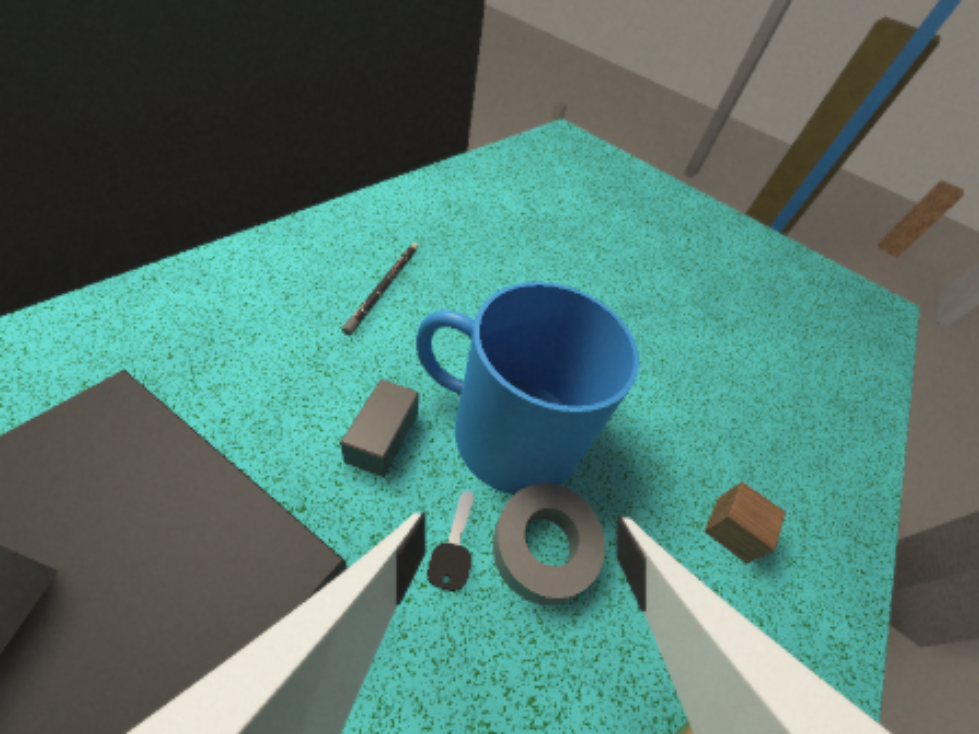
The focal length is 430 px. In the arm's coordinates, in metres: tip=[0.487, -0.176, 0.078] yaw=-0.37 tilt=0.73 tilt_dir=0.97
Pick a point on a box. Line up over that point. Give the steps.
Box: at (123, 579)
Where the gripper would land if it went straight down: (474, 605)
Error right in the picture ≈ -0.144 m
Error up in the picture ≈ -0.010 m (measured parallel to the ground, though from here the point appears above the landing spot)
Picture right, in the arm's axes = (cos(yaw), sin(yaw)) = (cos(-0.37), sin(-0.37)) = (0.932, -0.362)
Picture up, in the arm's axes = (-sin(yaw), cos(yaw)) = (0.362, 0.932)
Move = error right · picture right + error up · picture up = -0.144 · (0.932, -0.362) + (-0.010) · (0.362, 0.932) = (-0.138, 0.043) m
New position = tip + move = (0.487, -0.176) + (-0.138, 0.043) = (0.349, -0.133) m
Distance to move = √((-0.138)² + 0.043²) = 0.145 m
Already lined up (within 0.02 m)? 0.145 ≥ 0.02, so no
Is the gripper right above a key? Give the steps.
Key: at (452, 553)
Where the gripper would land if it went straight down: (474, 605)
Error right in the picture ≈ -0.016 m
Error up in the picture ≈ 0.024 m
Picture right, in the arm's axes = (cos(yaw), sin(yaw)) = (cos(-0.37), sin(-0.37)) = (0.932, -0.362)
Picture up, in the arm's axes = (-sin(yaw), cos(yaw)) = (0.362, 0.932)
Move = error right · picture right + error up · picture up = -0.016 · (0.932, -0.362) + 0.024 · (0.362, 0.932) = (-0.006, 0.028) m
New position = tip + move = (0.487, -0.176) + (-0.006, 0.028) = (0.481, -0.148) m
Distance to move = √((-0.006)² + 0.028²) = 0.029 m
Lined up (within 0.02 m)? 0.029 ≥ 0.02, so no
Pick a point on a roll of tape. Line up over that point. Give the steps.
Roll of tape: at (574, 529)
Where the gripper would land if it went straight down: (474, 605)
Error right in the picture ≈ 0.053 m
Error up in the picture ≈ 0.040 m
Picture right, in the arm's axes = (cos(yaw), sin(yaw)) = (cos(-0.37), sin(-0.37)) = (0.932, -0.362)
Picture up, in the arm's axes = (-sin(yaw), cos(yaw)) = (0.362, 0.932)
Move = error right · picture right + error up · picture up = 0.053 · (0.932, -0.362) + 0.040 · (0.362, 0.932) = (0.064, 0.018) m
New position = tip + move = (0.487, -0.176) + (0.064, 0.018) = (0.551, -0.158) m
Distance to move = √(0.064² + 0.018²) = 0.066 m
Already lined up (within 0.02 m)? 0.066 ≥ 0.02, so no
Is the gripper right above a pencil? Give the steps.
Pencil: at (377, 292)
Where the gripper would land if it went straight down: (474, 605)
Error right in the picture ≈ -0.100 m
Error up in the picture ≈ 0.217 m
Picture right, in the arm's axes = (cos(yaw), sin(yaw)) = (cos(-0.37), sin(-0.37)) = (0.932, -0.362)
Picture up, in the arm's axes = (-sin(yaw), cos(yaw)) = (0.362, 0.932)
Move = error right · picture right + error up · picture up = -0.100 · (0.932, -0.362) + 0.217 · (0.362, 0.932) = (-0.015, 0.238) m
New position = tip + move = (0.487, -0.176) + (-0.015, 0.238) = (0.472, 0.062) m
Distance to move = √((-0.015)² + 0.238²) = 0.238 m
Lined up (within 0.02 m)? 0.238 ≥ 0.02, so no
